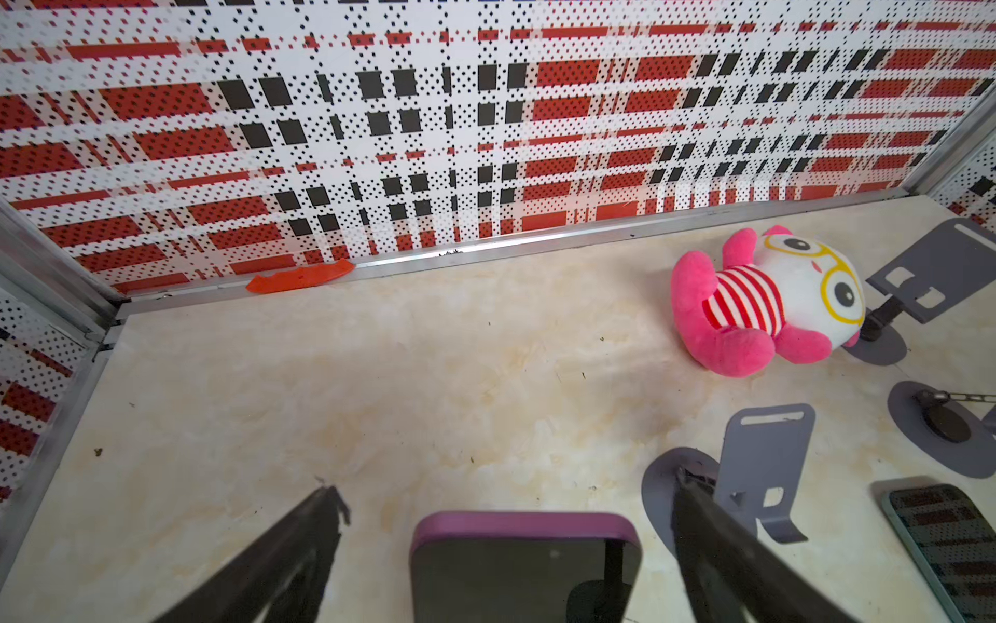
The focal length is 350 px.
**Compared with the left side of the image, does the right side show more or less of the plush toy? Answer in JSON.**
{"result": "more"}

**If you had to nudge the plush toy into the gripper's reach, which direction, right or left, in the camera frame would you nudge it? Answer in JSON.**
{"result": "left"}

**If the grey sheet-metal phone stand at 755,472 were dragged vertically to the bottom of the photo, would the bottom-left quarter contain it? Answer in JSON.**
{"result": "no"}

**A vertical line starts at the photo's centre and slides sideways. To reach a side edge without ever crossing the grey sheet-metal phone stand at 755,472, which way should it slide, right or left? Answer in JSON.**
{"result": "left"}

